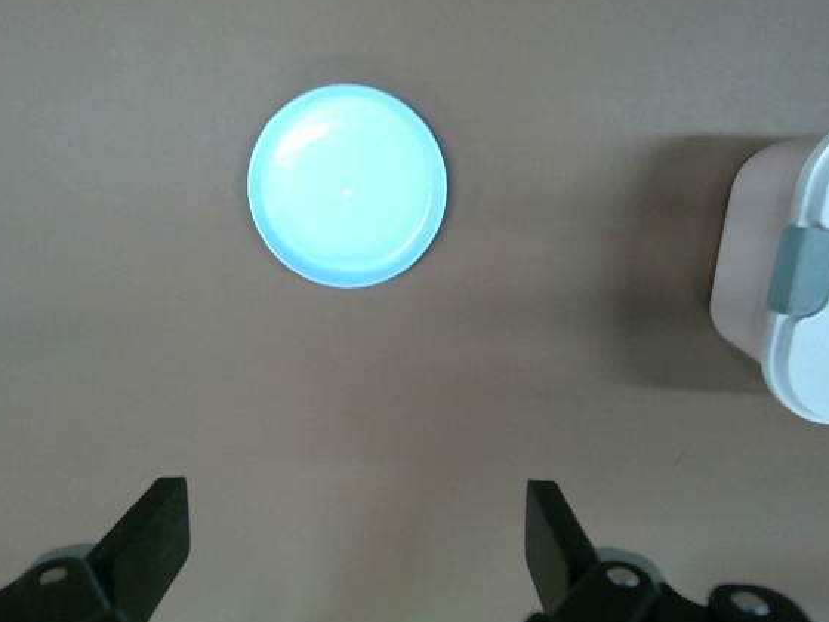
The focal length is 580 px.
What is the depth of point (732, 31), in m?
0.52
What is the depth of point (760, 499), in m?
0.63
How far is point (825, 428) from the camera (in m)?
0.61
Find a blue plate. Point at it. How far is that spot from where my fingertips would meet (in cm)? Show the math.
Where the fingertips would meet: at (356, 512), depth ≈ 16.4 cm
Blue plate: at (347, 188), depth ≈ 54.6 cm
Forward = object depth − fingertip depth = 54.6 − 16.4 = 38.2 cm
Right of the fingertips ≈ -3.3 cm
Down from the fingertips ≈ -16.3 cm
Straight-line distance = √(forward² + right² + down²) = √(38.2² + (-3.3)² + (-16.3)²) = 41.7 cm
